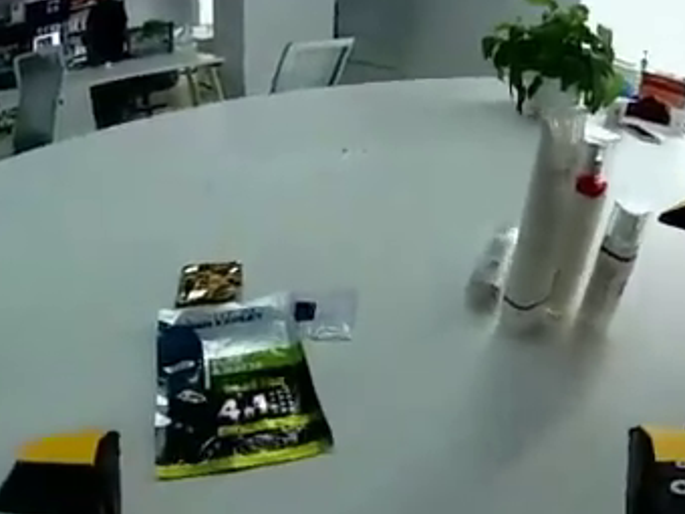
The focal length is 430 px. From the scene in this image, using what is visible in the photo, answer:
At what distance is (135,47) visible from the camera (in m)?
3.206

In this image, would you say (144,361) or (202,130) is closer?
(144,361)

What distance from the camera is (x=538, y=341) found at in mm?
325

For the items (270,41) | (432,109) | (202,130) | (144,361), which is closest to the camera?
(144,361)

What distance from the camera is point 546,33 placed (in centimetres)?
85.1

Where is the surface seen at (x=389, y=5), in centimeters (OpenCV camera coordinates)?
(36.1, -207.7, 306.0)

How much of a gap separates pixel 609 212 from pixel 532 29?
0.619 m

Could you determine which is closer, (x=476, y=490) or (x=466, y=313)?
(x=476, y=490)

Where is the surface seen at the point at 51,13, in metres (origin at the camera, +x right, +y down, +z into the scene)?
(-3.408, -2.712, 3.407)

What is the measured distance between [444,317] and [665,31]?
8.042 feet

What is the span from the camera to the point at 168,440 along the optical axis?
248 millimetres

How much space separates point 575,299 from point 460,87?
46.64 inches

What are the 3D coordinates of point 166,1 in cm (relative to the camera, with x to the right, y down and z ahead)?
(-255.7, -354.6, 483.0)

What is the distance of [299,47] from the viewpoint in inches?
46.92

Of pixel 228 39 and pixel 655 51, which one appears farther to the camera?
pixel 228 39

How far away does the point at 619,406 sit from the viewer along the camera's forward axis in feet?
0.842

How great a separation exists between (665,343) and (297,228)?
411 mm

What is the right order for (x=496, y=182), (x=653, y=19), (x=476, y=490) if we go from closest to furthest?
(x=476, y=490) < (x=496, y=182) < (x=653, y=19)

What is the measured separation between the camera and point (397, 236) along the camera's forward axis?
47.3 cm

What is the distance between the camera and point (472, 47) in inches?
104.00

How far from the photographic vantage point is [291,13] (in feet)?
8.667

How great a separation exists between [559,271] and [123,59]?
3.967 metres

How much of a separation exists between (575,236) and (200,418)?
1.024ft
